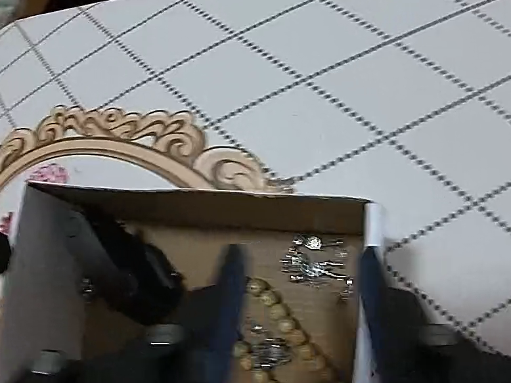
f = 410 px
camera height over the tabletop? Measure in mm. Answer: 219
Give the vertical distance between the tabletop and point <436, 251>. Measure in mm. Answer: 0
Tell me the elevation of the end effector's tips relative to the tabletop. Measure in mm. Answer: 87
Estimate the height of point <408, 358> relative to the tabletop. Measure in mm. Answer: 135
